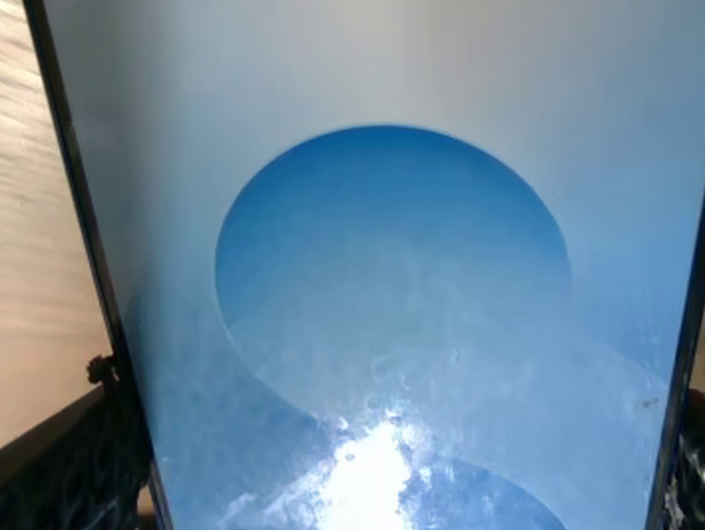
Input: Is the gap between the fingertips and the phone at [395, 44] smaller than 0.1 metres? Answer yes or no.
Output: yes
